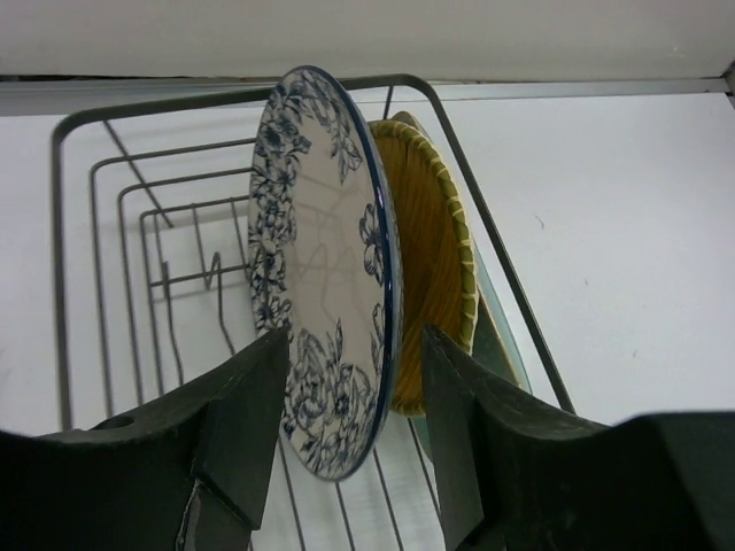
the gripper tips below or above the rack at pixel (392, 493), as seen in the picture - Above.
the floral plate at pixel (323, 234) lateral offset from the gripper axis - 2.0 centimetres left.
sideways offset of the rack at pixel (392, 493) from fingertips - 2.1 centimetres right.
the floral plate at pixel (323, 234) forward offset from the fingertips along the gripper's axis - 9.9 centimetres.
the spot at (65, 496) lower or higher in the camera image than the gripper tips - Lower.
